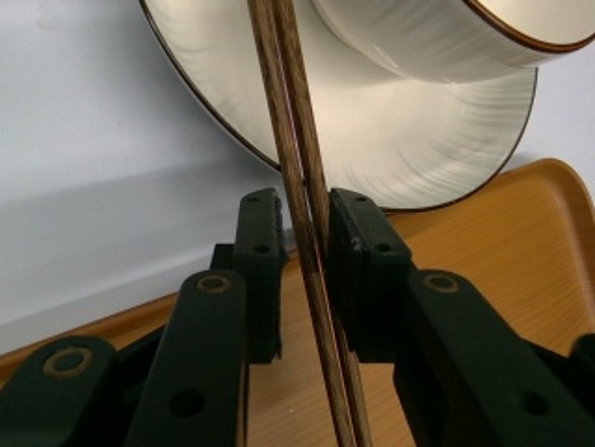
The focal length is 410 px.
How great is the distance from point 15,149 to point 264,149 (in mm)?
69

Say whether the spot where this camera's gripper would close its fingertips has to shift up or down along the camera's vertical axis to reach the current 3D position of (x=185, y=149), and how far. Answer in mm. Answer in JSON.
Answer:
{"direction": "up", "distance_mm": 26}

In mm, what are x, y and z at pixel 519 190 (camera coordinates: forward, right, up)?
(211, 113, 17)

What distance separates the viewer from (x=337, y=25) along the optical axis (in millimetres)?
133

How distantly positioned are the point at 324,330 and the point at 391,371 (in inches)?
2.87

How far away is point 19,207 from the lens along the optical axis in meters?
0.10

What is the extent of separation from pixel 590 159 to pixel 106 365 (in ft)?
0.96

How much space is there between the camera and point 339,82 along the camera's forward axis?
6.11 inches

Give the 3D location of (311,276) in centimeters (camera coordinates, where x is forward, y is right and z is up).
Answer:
(9.8, 0.3, -1.3)

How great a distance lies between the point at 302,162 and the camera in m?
0.10

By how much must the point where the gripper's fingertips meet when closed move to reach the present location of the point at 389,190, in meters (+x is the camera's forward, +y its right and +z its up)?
(0.035, 0.029, 0.014)

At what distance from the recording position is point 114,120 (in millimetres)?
118

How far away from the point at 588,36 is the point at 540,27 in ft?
0.08

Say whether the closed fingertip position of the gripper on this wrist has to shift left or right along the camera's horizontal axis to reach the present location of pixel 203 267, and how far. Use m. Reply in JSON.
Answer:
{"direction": "left", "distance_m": 0.034}

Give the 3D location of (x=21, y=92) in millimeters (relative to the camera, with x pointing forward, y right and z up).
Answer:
(107, -76, 36)

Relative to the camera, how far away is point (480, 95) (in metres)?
0.18

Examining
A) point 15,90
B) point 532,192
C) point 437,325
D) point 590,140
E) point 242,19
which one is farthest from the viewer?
point 590,140

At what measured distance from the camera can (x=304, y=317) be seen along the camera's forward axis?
5.49 inches

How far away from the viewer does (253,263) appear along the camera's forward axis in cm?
7.5

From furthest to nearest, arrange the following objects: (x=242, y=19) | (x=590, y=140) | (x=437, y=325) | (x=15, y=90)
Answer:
1. (x=590, y=140)
2. (x=242, y=19)
3. (x=15, y=90)
4. (x=437, y=325)

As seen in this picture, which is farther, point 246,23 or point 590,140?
point 590,140

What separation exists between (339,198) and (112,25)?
0.294ft

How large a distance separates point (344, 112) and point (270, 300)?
3.94 inches

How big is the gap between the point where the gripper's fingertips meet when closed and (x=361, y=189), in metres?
0.04

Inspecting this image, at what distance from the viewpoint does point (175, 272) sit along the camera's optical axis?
12.4cm

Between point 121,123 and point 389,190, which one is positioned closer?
point 121,123

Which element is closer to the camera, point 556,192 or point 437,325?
point 437,325
